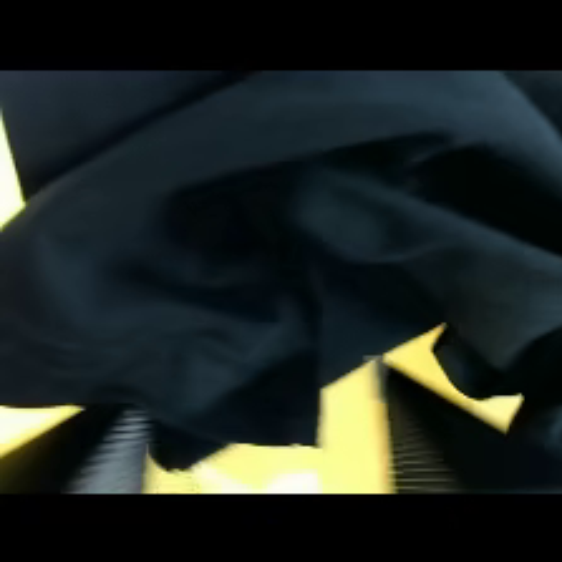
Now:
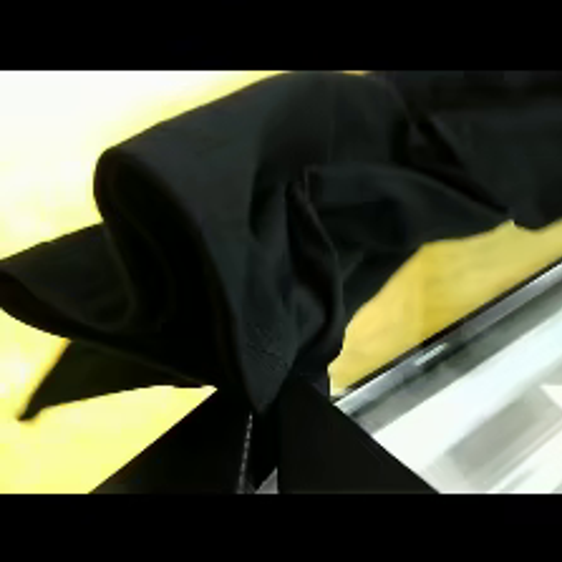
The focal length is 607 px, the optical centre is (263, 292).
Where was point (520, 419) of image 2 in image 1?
out of view
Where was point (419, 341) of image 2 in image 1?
out of view
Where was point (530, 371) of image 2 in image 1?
out of view
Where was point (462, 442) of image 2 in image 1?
out of view
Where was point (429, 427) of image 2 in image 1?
out of view
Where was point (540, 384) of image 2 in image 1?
out of view
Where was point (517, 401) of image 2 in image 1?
out of view
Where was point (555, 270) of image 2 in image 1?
out of view
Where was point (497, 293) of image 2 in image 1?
out of view
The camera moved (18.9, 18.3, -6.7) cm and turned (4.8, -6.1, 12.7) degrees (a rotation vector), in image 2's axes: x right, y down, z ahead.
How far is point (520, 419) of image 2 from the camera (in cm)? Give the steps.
Same point in image 1: out of view, so can't triangulate
Depth ≈ 46.6 cm
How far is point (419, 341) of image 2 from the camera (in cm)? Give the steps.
Same point in image 1: out of view, so can't triangulate
Depth ≈ 42.5 cm
